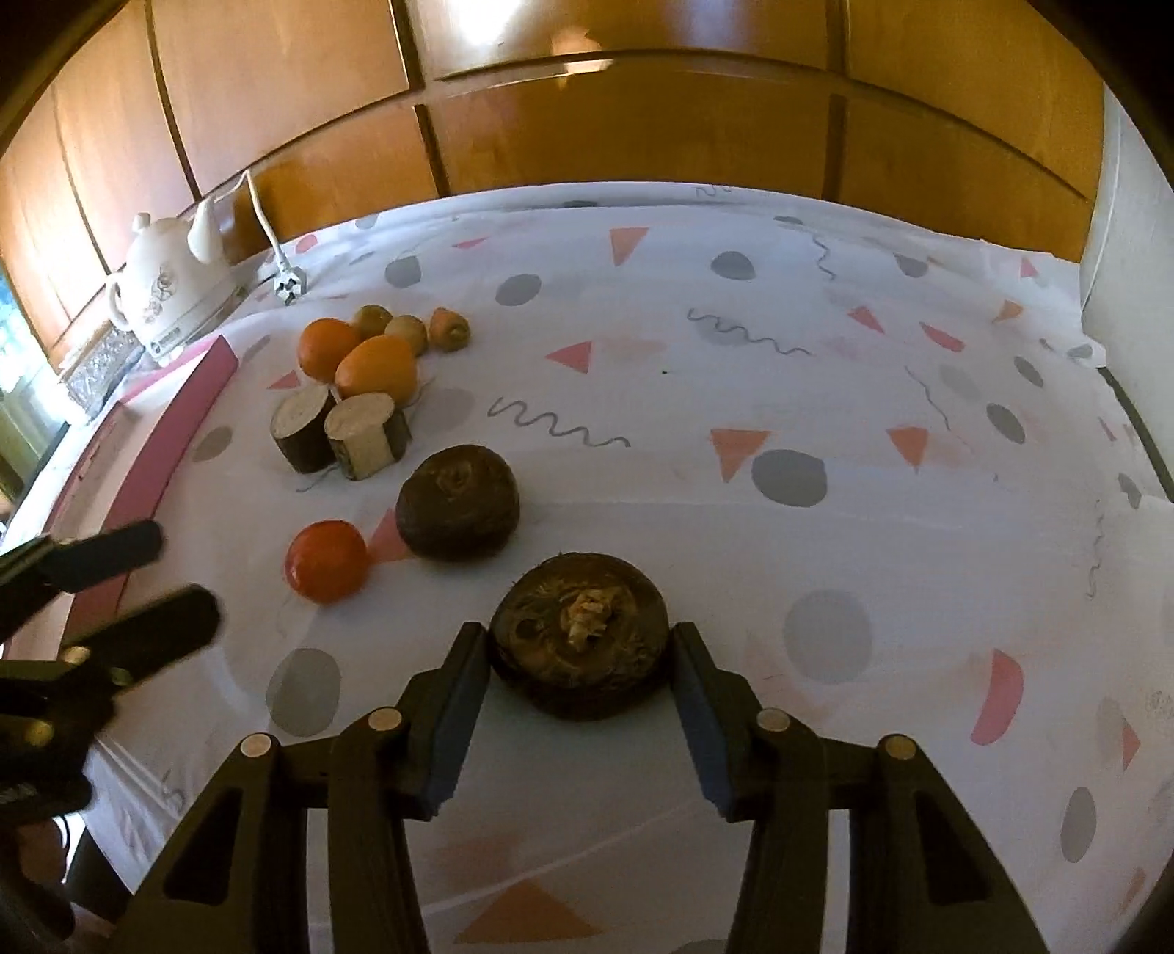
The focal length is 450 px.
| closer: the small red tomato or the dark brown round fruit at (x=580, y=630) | The dark brown round fruit |
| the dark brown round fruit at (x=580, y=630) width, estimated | 1.7 inches |
